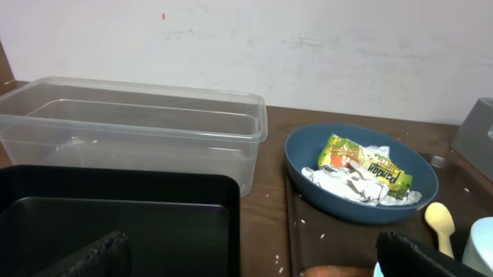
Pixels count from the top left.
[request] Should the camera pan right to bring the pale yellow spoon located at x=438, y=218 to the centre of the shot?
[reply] yes
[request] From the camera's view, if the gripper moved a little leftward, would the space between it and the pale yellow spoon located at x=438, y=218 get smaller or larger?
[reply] larger
